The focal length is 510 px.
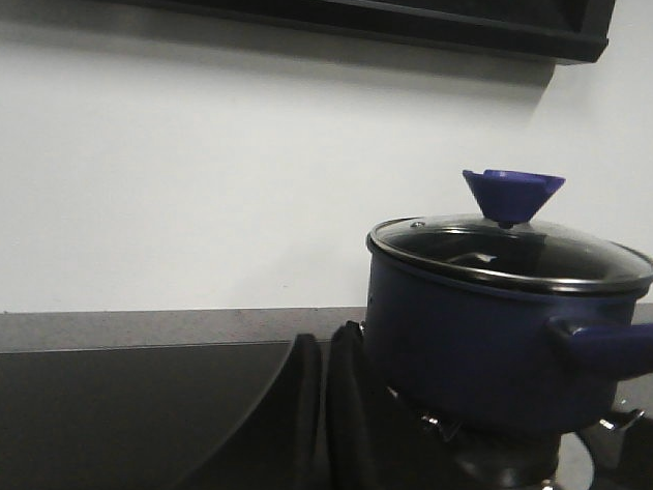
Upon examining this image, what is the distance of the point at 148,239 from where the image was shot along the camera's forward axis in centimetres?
53.9

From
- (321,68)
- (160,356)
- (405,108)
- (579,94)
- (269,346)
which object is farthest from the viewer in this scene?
(579,94)

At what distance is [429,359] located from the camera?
11.33 inches

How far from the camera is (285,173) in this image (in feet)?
1.82

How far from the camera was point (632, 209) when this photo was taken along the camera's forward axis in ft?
2.22

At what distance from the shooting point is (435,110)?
0.58 metres

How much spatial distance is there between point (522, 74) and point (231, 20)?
339 millimetres

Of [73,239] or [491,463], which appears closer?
[491,463]

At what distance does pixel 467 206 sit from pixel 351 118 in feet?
0.59

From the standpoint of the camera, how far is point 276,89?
53.0 cm

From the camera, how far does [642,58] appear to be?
628 mm

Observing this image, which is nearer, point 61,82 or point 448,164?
point 61,82

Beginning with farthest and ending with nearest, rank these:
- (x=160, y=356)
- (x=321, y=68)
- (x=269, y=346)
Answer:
(x=321, y=68) → (x=269, y=346) → (x=160, y=356)

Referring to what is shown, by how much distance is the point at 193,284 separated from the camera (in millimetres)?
565

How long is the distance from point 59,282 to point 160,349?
0.15 m

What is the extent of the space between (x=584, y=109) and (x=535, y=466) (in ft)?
1.56

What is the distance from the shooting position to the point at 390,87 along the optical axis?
562 mm

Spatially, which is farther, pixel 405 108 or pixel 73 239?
pixel 405 108

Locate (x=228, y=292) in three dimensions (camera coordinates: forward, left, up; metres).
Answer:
(0.578, 0.111, -0.054)

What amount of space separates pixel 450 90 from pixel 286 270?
280 mm

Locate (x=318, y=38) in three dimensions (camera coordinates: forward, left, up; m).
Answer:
(0.527, 0.009, 0.215)

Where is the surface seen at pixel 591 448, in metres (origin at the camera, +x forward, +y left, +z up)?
(0.347, -0.176, -0.134)

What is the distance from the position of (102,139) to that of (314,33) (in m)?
0.24
